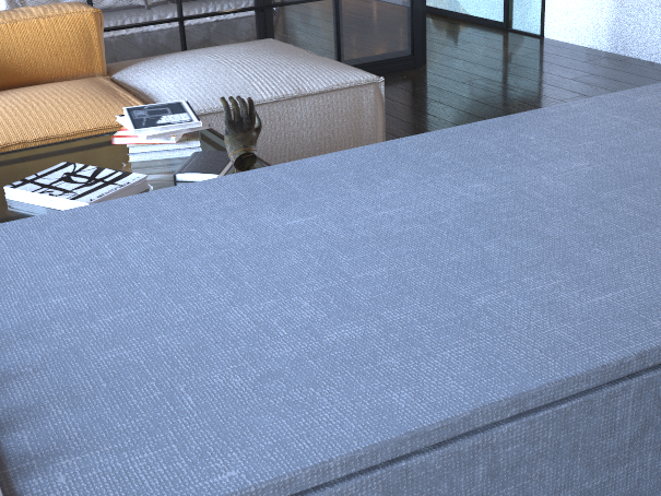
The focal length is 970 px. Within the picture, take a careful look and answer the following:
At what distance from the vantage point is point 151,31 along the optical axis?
4598 mm

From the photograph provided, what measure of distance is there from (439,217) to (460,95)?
3.82 metres

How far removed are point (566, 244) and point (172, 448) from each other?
48cm

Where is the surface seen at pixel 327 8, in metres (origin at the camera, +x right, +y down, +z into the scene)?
(-0.02, -1.23, 5.00)

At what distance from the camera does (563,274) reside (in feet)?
2.99

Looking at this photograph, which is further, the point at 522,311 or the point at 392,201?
the point at 392,201

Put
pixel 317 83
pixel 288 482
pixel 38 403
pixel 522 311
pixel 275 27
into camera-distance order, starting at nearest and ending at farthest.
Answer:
pixel 288 482, pixel 38 403, pixel 522 311, pixel 317 83, pixel 275 27

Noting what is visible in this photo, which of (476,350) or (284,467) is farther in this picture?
(476,350)

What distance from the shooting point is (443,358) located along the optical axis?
30.7 inches

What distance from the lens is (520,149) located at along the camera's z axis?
1.26 meters

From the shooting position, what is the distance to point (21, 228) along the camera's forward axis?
109 centimetres

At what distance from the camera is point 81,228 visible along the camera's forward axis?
3.54 ft

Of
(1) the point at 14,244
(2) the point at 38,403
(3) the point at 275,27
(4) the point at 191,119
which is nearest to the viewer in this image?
(2) the point at 38,403

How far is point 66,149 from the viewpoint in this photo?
2.87 m

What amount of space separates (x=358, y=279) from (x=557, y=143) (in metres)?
0.47

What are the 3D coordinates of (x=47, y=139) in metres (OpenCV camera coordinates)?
(-0.94, -0.36, 3.19)

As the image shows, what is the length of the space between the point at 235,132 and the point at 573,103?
1.17 meters

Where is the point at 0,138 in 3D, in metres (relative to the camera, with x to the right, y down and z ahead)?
(-1.09, -0.36, 3.16)

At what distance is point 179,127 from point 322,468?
7.06 feet

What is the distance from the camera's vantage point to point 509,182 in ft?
3.76

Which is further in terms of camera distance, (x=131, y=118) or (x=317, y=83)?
(x=317, y=83)

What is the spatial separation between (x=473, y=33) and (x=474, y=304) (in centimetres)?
550

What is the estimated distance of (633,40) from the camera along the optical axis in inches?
208
